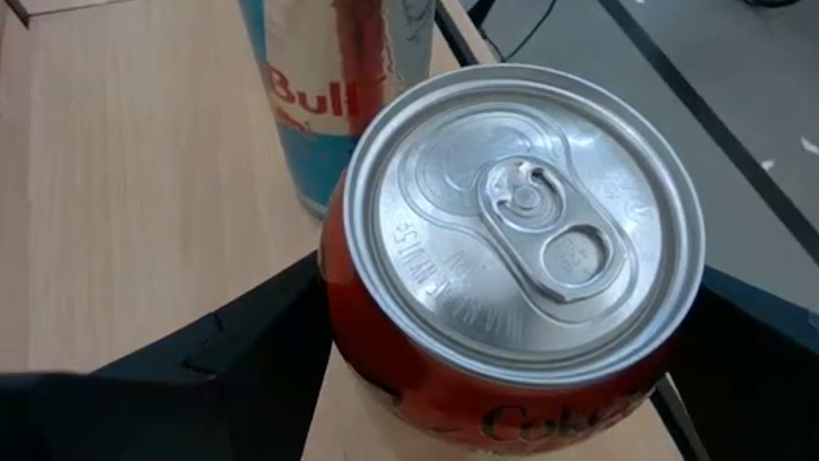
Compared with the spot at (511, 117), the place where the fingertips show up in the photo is lower.
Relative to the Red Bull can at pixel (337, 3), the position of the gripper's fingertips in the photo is lower.
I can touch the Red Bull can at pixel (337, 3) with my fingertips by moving 4 cm left, 5 cm up and 2 cm forward.
